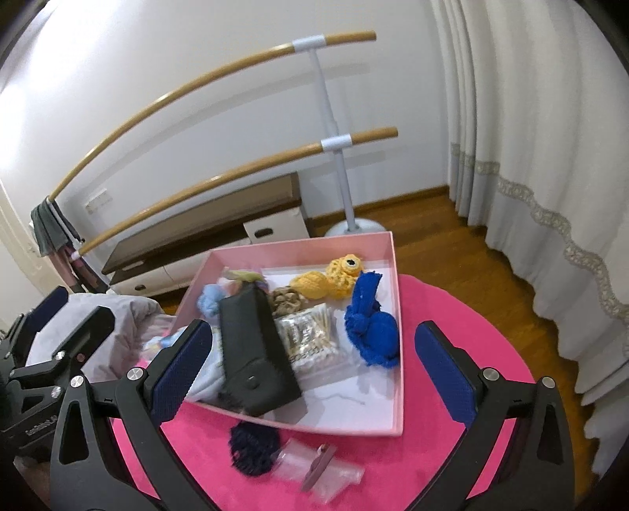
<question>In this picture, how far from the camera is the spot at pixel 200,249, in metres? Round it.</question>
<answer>1.19 metres</answer>
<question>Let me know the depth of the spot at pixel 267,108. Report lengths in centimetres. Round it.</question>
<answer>103 centimetres</answer>
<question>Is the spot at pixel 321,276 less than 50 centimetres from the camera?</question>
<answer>Yes</answer>
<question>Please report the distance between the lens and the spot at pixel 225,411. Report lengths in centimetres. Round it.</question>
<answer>17 centimetres</answer>
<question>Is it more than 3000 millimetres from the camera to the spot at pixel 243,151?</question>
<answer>No</answer>
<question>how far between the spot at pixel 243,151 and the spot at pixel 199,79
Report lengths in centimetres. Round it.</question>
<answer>50 centimetres</answer>
